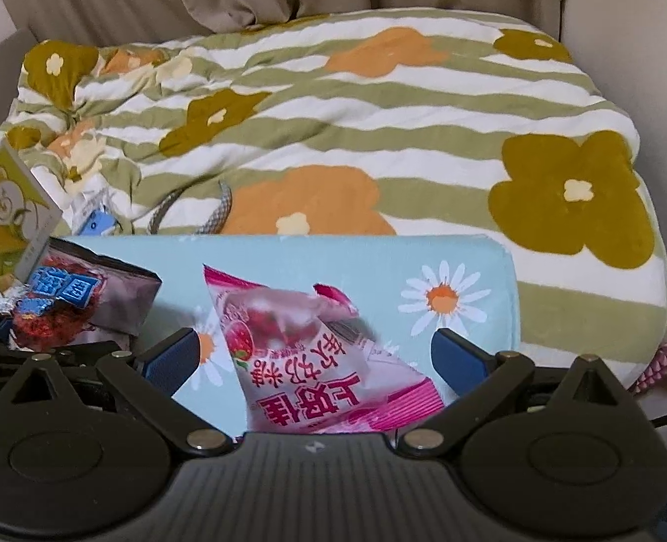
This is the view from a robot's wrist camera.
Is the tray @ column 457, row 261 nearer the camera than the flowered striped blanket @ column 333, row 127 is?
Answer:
yes
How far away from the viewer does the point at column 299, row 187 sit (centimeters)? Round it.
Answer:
55
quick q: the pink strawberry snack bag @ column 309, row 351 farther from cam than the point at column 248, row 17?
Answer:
no
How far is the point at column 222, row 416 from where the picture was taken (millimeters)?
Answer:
200
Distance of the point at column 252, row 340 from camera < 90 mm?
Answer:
no
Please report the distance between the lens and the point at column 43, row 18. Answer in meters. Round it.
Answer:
0.93
